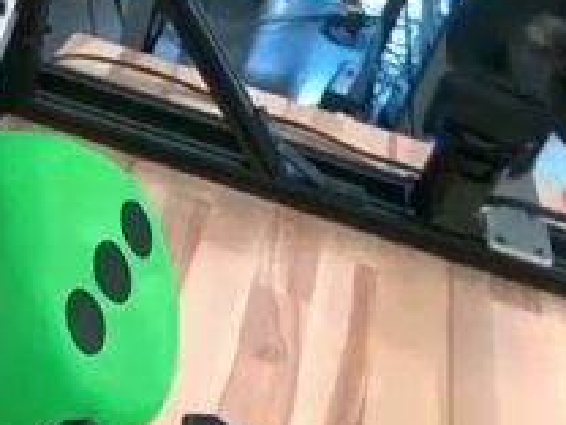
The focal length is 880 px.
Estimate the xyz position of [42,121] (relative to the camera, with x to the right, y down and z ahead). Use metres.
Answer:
(-0.197, -0.076, 0.718)

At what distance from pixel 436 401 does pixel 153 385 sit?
38.7cm

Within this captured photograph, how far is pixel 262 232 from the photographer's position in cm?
68.9

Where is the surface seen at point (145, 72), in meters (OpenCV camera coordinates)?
(-0.128, -0.129, 0.830)

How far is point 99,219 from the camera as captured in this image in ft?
0.768

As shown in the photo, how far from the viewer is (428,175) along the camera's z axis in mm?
735

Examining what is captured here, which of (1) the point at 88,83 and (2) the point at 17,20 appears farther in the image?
(1) the point at 88,83

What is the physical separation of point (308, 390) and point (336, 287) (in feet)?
0.386

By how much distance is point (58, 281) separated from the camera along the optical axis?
0.209 meters

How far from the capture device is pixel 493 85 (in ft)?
2.201

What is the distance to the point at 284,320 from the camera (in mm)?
612

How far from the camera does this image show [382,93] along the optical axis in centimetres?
265.6

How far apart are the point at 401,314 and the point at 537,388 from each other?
10.0 centimetres

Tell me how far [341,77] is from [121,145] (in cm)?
207.1

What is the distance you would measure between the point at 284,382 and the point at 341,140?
1.077 ft

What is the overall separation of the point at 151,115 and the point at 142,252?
1.689 feet

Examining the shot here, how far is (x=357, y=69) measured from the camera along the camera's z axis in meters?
2.822

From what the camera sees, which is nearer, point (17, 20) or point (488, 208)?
point (17, 20)

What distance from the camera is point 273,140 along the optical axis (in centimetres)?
72.1

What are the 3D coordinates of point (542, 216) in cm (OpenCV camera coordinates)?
(20.3, 0.7, 79.1)
